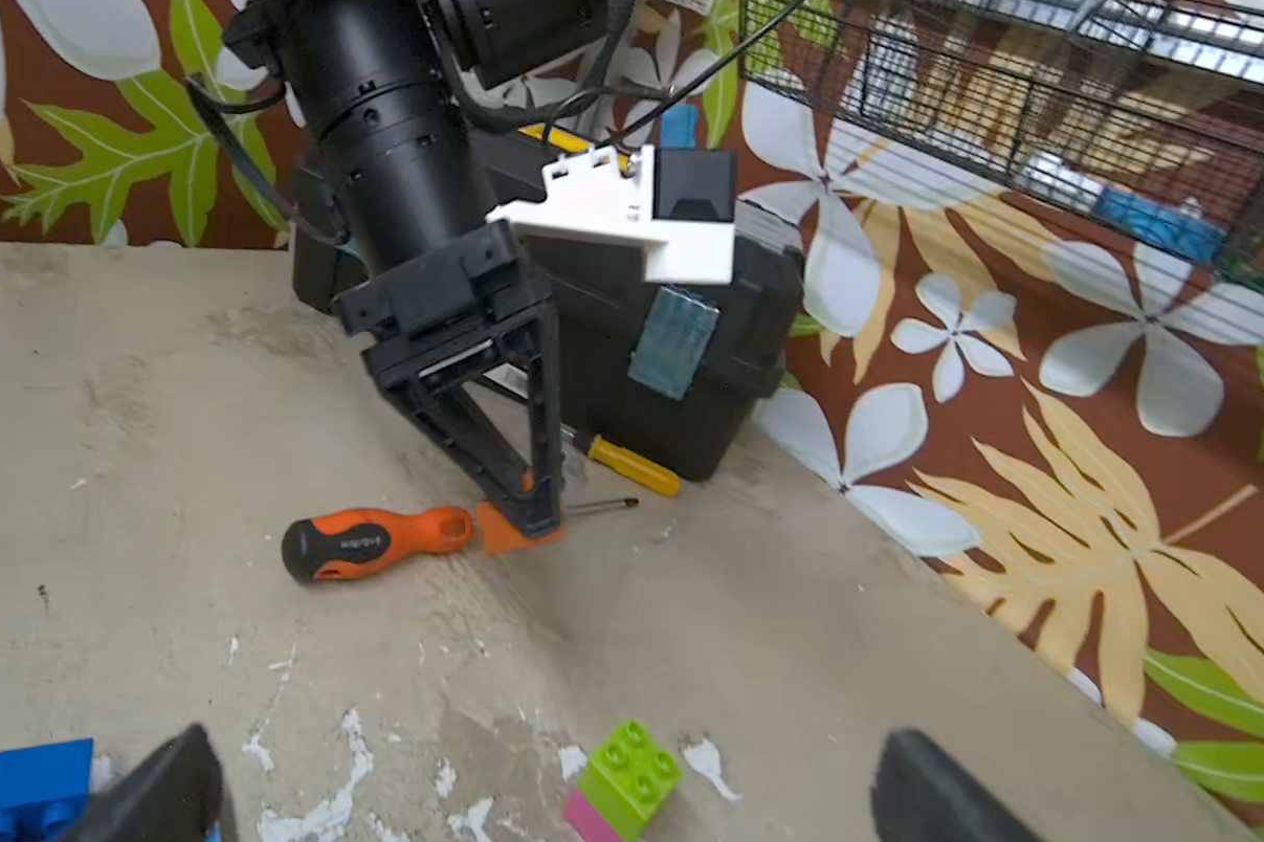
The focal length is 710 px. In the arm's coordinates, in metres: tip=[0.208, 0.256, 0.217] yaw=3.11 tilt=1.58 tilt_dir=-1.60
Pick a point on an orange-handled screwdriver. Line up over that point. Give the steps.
Orange-handled screwdriver: pixel (375, 539)
Spot straight below the gripper: below the image
Error right in the image ≈ -0.042 m
Error up in the image ≈ 0.237 m
Image right, in the arm's axes = (cos(yaw), sin(yaw)) = (cos(3.11), sin(3.11)) = (-1.000, 0.032)
Image up, in the arm's axes = (-sin(yaw), cos(yaw)) = (-0.032, -1.000)
Move = error right * image right + error up * image up = -0.042 * (-1.000, 0.032) + 0.237 * (-0.032, -1.000) = (0.034, -0.238) m
New position = tip + move = (0.208, 0.256) + (0.034, -0.238) = (0.242, 0.018) m
Distance to move = sqrt(0.034^2 + (-0.238)^2) = 0.240 m
Lined up before moving (within 0.02 m)? 0.240 >= 0.02, so no
